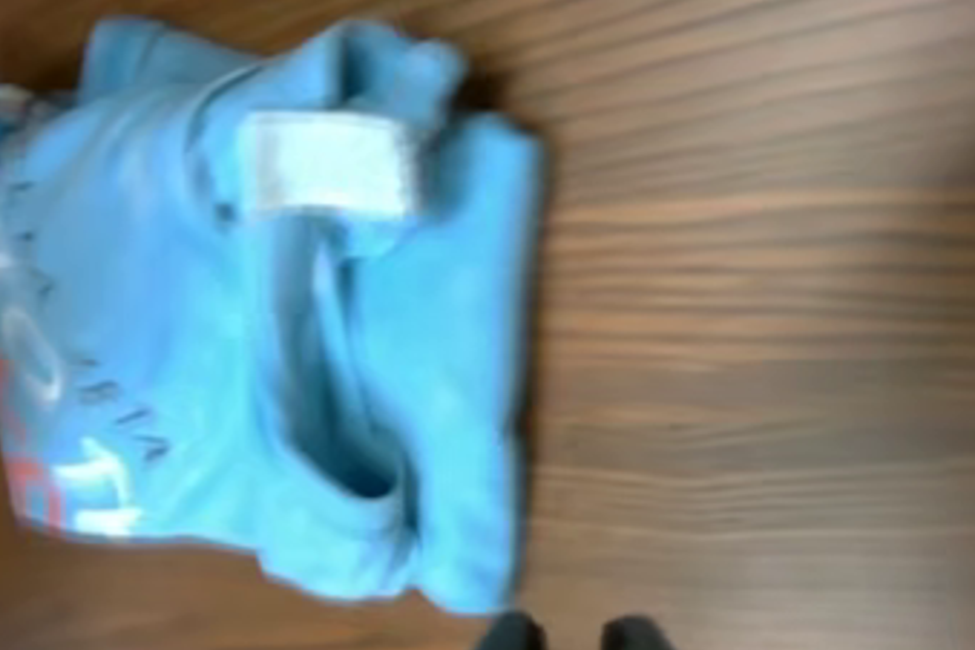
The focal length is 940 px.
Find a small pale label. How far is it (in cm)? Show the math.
Location: (332, 162)
Opposite edges: (245, 165), (418, 165)
Apparent span = 418 - 245 = 173 px
Physical span ~ 4.9 cm
Distance = focal length * physical span / apparent span = 940 * 4.9 / 173 = 26.6 cm
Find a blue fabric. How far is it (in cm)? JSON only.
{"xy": [254, 363], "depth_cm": 30.1}
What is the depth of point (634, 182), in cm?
28.8
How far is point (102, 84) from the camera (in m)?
0.323
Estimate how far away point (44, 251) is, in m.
0.308
